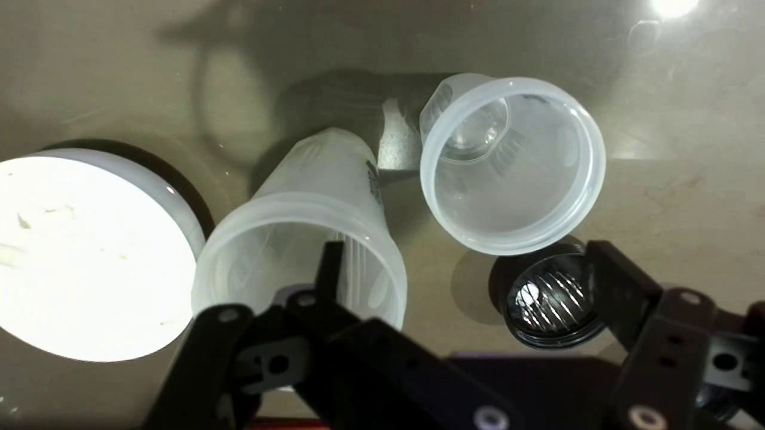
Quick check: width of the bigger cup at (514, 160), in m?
Just about 0.091 m.

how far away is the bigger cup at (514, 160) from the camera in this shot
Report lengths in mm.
Around 306 mm.

